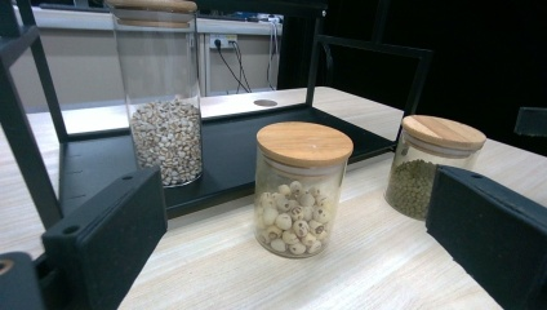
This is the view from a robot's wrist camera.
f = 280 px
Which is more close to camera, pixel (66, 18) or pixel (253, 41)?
Pixel (66, 18).
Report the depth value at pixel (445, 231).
85 millimetres.
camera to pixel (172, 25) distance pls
239 millimetres.
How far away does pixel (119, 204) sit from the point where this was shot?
70 millimetres.
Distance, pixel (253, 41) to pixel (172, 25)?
1931 millimetres.
